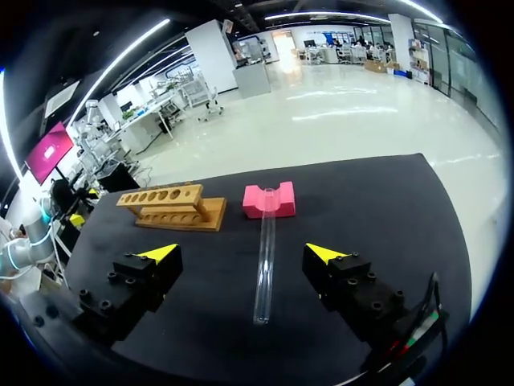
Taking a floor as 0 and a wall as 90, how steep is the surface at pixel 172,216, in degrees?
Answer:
5
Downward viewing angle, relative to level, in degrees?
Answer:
45
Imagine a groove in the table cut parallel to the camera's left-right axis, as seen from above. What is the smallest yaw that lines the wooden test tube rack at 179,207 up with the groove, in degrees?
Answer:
5
